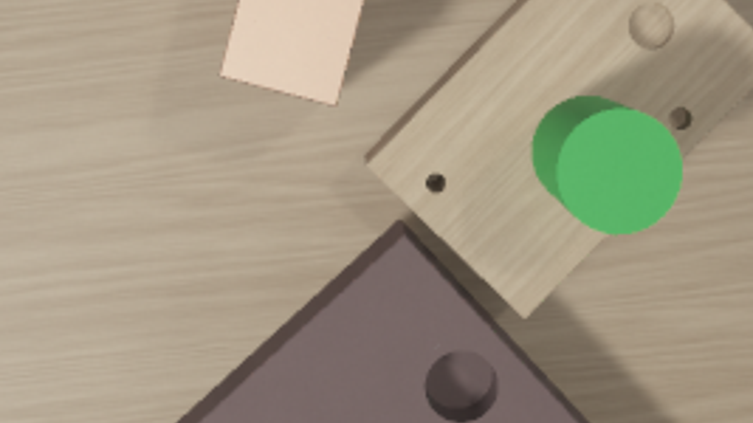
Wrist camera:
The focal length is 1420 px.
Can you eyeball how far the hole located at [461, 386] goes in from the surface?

around 1.6 cm

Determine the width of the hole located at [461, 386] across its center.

around 2.3 cm

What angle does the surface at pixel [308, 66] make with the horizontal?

around 0 deg

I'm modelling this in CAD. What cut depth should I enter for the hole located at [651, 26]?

around 0.6 cm

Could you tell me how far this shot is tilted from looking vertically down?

around 9 deg

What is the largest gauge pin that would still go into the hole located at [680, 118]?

around 0.7 cm

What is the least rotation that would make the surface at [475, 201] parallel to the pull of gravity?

around 90 deg

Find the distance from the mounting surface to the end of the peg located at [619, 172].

around 5.2 cm

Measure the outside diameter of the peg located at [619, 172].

around 3.5 cm

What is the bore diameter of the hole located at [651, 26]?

around 1.5 cm

